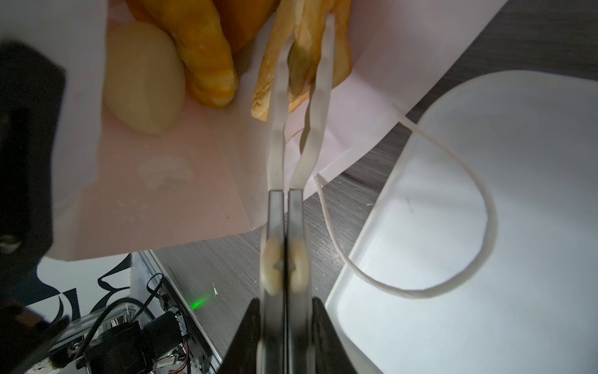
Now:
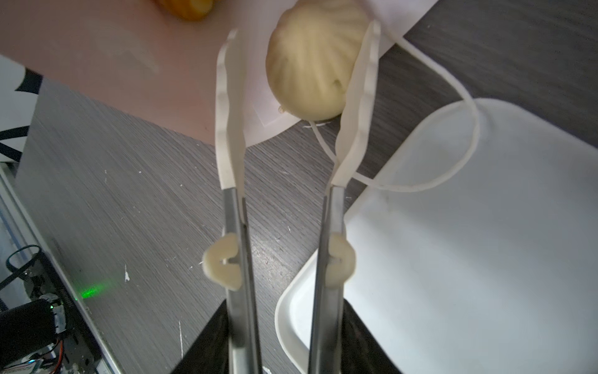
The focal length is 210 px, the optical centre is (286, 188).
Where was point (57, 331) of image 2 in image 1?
[182, 334]
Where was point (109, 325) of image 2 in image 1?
[212, 329]
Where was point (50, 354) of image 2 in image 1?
[182, 350]
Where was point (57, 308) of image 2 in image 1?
[179, 317]
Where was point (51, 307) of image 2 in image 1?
[176, 316]
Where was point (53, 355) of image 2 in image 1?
[184, 351]
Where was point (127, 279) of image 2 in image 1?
[216, 293]
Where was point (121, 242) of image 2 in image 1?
[207, 265]
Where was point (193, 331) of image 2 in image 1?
hidden
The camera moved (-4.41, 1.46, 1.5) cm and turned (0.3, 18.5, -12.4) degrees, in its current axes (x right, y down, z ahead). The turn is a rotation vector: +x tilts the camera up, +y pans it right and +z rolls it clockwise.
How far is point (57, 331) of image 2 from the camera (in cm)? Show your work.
Same point in image 1: (182, 334)
Lens distortion: small, but non-square pixels can throw off triangulation
Estimated depth ≈ 29.6 cm
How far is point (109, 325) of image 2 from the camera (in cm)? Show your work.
Same point in image 1: (212, 329)
Lens distortion: small, but non-square pixels can throw off triangulation
Estimated depth ≈ 28.5 cm
